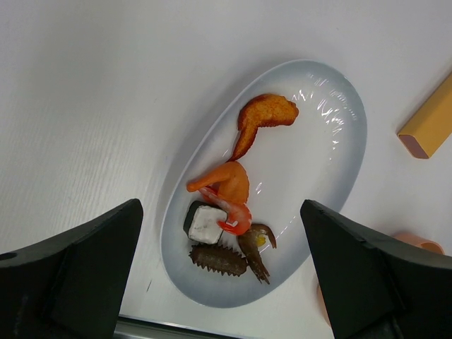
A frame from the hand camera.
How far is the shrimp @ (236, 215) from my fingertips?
17.2 centimeters
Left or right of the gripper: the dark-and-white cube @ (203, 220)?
left
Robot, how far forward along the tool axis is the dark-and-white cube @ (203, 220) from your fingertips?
7.4 centimeters
